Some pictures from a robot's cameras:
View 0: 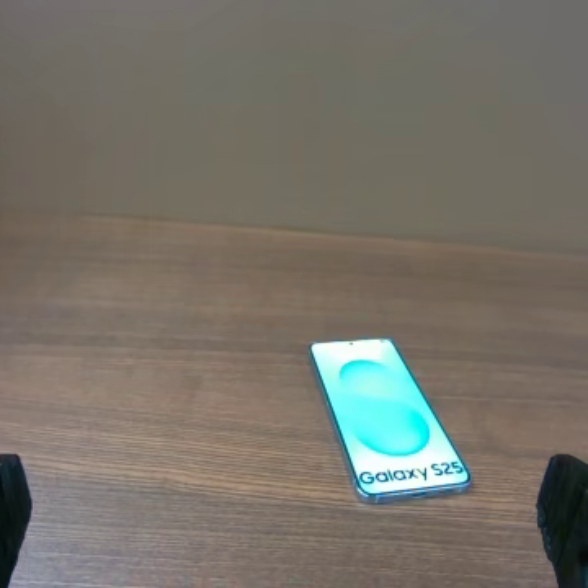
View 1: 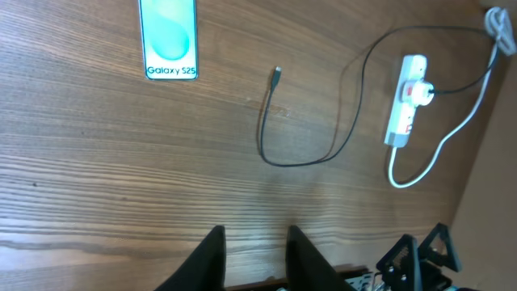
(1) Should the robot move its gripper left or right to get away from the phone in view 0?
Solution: left
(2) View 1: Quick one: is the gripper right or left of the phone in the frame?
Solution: right
